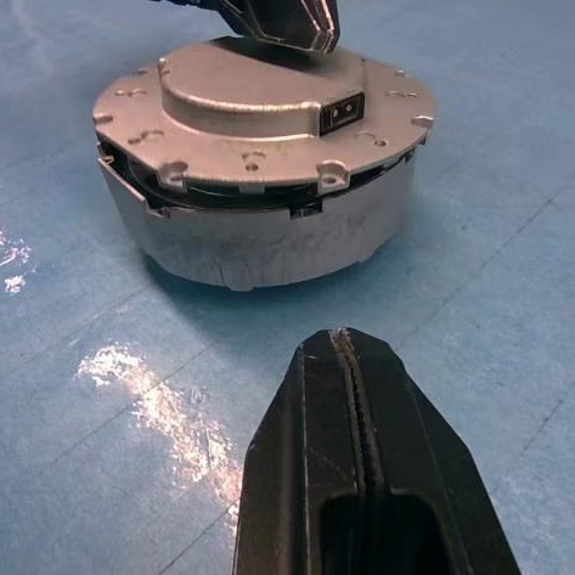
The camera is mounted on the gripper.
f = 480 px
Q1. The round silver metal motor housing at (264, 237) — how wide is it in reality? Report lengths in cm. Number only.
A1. 9.2

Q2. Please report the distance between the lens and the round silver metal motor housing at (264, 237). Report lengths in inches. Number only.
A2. 4.8

